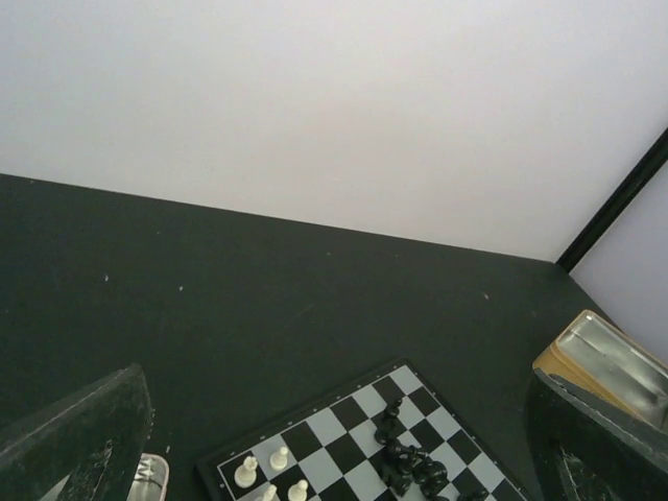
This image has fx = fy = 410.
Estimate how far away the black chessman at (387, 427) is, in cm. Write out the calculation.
Real span ≈ 5.4 cm
Endpoints: (381, 444), (399, 399)
Apparent span = √((399 − 381)² + (444 − 399)²) = 48 px
Depth = focal length × real span / apparent span = 410 × 5.4 / 48 = 46.1 cm
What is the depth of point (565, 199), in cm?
87.8
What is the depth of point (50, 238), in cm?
50.4
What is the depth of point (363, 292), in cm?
62.4
